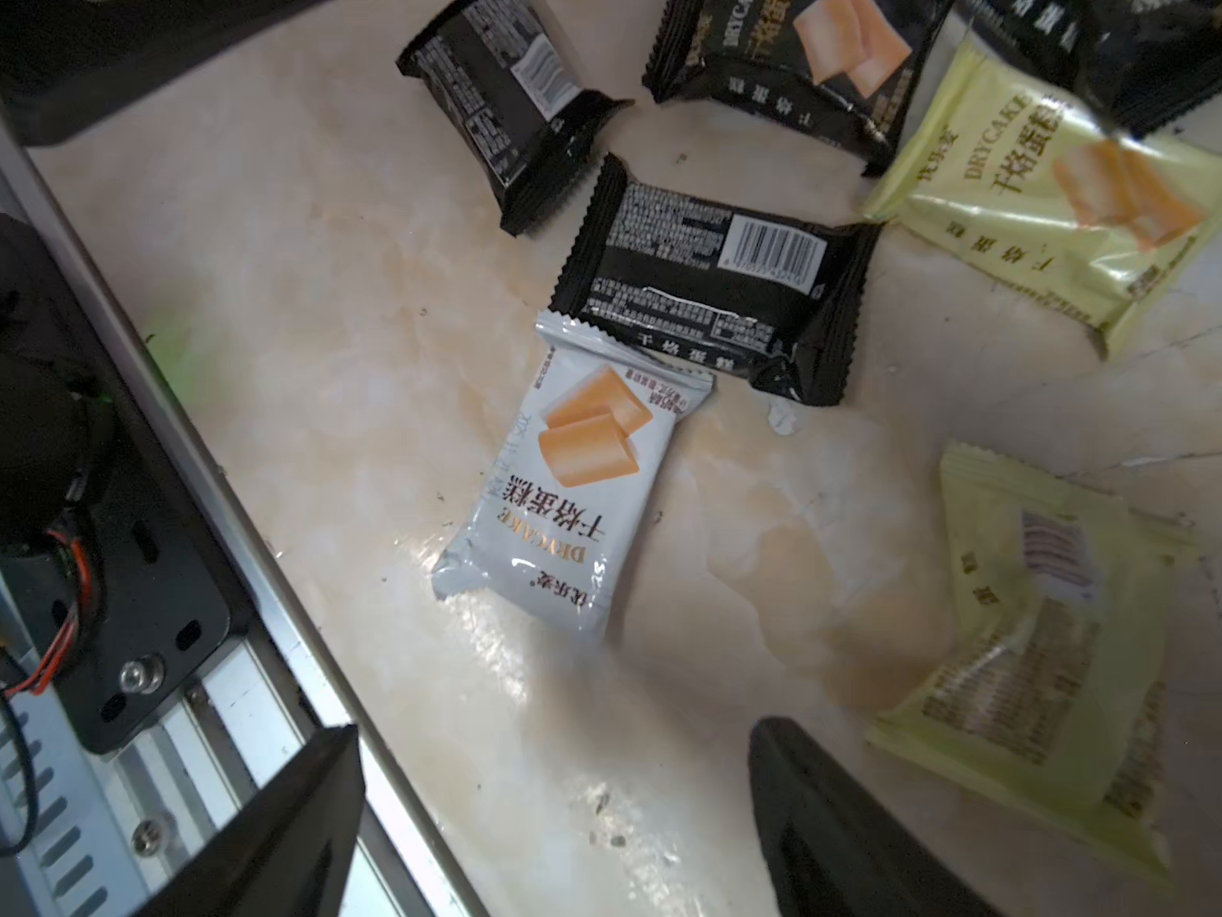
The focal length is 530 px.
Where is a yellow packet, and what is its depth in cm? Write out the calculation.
Location: (1035, 719)
Endpoints: (1018, 809), (1103, 493)
Size in pixels = √((1103 − 1018)² + (809 − 493)²) = 327 px
Actual size ≈ 7.6 cm
Distance from the camera = focal length × actual size / size in pixels = 530 × 7.6 / 327 = 12.3 cm
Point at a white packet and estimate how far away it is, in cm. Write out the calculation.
Location: (541, 542)
Endpoints: (519, 606), (627, 346)
Size in pixels = √((627 − 519)² + (606 − 346)²) = 282 px
Actual size ≈ 7.9 cm
Distance from the camera = focal length × actual size / size in pixels = 530 × 7.9 / 282 = 14.8 cm
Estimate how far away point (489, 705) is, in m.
0.165
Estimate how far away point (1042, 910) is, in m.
0.135
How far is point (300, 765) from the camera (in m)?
0.081
